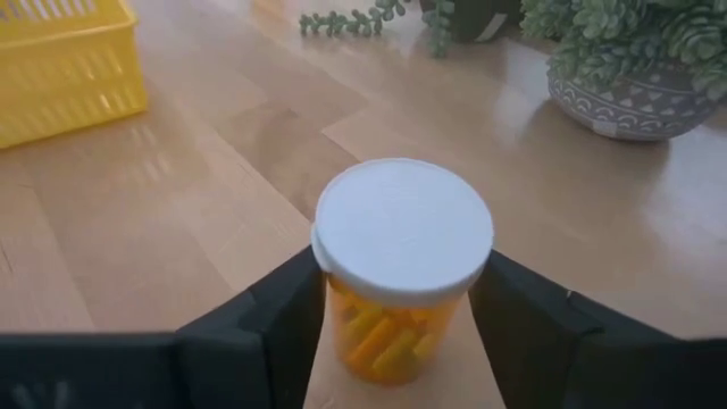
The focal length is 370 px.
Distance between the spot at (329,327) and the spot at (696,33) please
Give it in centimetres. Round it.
19 centimetres
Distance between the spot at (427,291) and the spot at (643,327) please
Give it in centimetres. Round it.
4 centimetres
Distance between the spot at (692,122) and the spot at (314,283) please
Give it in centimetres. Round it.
23 centimetres
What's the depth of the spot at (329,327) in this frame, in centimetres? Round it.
14 centimetres
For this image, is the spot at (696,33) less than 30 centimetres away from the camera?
yes
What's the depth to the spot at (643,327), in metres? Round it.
0.06 metres
